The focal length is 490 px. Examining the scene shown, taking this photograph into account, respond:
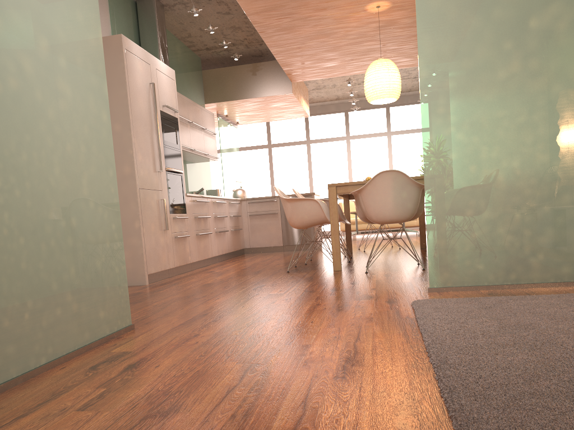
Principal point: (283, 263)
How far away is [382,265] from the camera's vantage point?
15.7 ft

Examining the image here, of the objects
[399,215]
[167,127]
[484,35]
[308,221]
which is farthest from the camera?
[167,127]

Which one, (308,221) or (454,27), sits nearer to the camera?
(454,27)

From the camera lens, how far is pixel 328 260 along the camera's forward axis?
5.84m

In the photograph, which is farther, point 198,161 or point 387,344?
point 198,161

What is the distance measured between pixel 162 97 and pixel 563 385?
4.85 meters

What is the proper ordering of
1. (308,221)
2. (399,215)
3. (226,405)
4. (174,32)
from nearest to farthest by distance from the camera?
(226,405) < (399,215) < (308,221) < (174,32)

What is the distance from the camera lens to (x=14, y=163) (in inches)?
72.1

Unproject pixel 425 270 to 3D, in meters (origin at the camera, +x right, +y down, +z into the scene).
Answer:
(1.20, 0.06, 4.16)

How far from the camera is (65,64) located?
2.17 metres

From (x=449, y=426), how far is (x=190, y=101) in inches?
258

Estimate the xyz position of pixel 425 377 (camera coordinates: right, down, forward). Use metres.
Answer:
(0.44, 0.36, 1.53)

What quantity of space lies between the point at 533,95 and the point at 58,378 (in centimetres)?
286

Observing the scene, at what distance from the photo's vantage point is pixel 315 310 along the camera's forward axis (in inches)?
109

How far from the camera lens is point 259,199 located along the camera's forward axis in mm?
7902

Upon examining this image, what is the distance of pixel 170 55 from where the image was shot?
23.9 feet

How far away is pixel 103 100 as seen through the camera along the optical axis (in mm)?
2465

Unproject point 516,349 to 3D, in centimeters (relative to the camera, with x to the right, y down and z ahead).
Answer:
(80, 30, 170)

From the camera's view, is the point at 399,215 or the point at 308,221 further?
the point at 308,221

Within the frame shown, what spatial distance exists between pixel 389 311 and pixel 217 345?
964mm

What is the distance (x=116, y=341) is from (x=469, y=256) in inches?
81.8

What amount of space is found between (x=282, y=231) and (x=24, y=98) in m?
6.07

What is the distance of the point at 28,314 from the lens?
1.86 meters
